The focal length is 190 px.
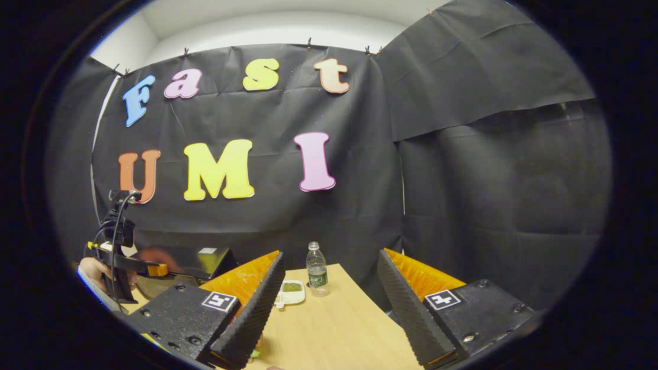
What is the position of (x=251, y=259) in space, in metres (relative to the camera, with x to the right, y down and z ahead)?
(-0.362, 0.403, 0.787)

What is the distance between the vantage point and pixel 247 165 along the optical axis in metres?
0.83

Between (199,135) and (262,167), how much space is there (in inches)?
15.28

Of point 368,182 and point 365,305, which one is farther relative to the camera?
point 368,182

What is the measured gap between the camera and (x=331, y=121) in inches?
36.62

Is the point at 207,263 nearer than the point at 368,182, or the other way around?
the point at 207,263

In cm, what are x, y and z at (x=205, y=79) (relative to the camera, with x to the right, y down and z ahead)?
(-69.3, -66.9, 74.3)

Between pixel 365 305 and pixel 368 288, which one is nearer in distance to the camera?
pixel 365 305

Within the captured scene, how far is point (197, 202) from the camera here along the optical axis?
732 mm

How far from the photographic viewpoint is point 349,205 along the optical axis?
94.4 centimetres

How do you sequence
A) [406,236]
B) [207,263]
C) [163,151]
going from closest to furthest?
[207,263] < [163,151] < [406,236]

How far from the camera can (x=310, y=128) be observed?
3.002ft

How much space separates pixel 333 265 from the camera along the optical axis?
0.82 m

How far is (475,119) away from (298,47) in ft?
3.57

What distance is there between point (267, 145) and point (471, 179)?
0.90m

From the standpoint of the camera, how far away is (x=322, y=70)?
3.051 ft

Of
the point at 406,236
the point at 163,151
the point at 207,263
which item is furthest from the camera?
the point at 406,236

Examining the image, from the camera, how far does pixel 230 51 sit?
762mm

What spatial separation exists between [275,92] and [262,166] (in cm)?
45.7

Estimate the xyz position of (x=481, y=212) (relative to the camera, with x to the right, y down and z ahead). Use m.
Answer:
(0.565, 0.122, 0.533)

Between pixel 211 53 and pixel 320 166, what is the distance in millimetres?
1065

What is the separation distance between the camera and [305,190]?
88.7cm

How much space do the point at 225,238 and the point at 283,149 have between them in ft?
1.82
